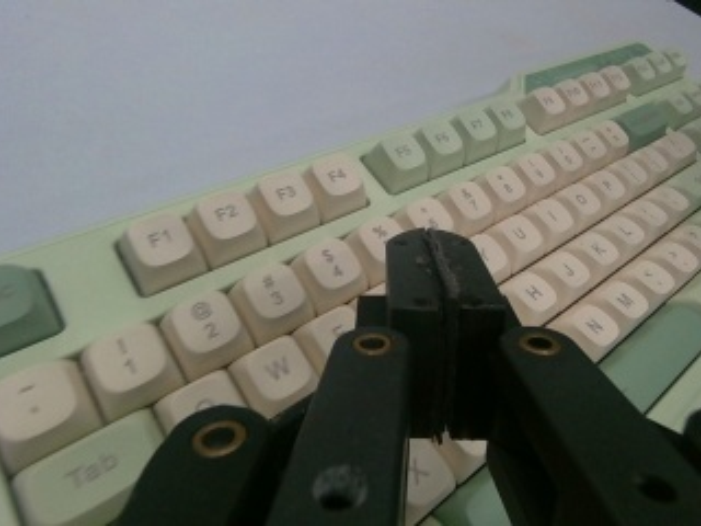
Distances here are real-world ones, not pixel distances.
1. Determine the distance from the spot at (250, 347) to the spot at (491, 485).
approx. 68 mm
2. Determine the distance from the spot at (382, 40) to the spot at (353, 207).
approx. 178 mm
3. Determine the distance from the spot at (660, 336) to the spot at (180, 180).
approx. 183 mm
